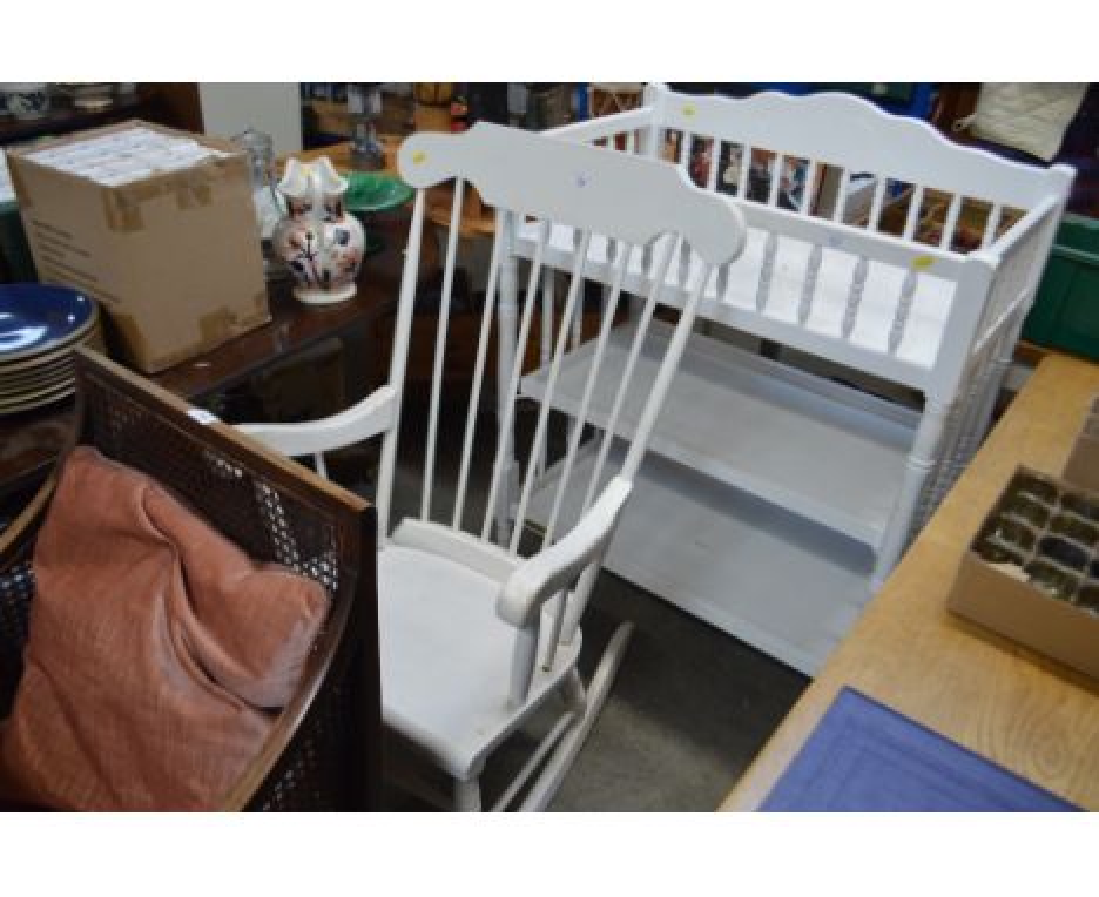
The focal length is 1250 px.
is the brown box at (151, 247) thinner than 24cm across No.
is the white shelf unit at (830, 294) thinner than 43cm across No.
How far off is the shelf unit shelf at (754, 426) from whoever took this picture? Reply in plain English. Roughly 227cm from the viewpoint.
